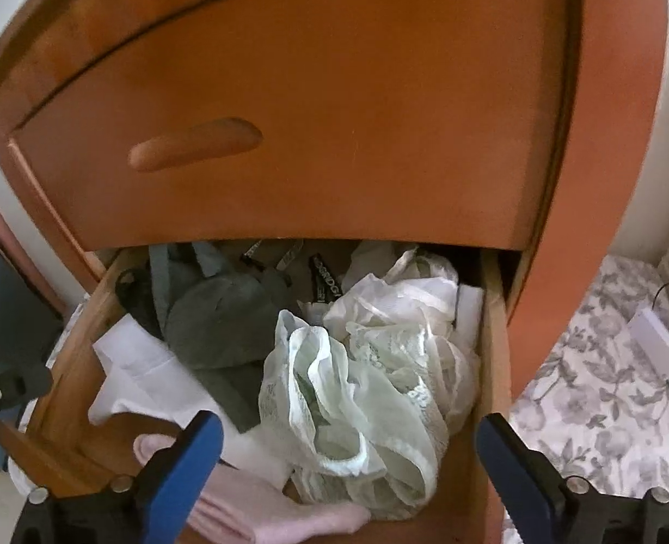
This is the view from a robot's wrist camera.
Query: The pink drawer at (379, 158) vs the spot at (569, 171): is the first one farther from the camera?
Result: I can't answer that: there isn't a pink drawer in the photo.
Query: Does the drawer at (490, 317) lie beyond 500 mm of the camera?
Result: No
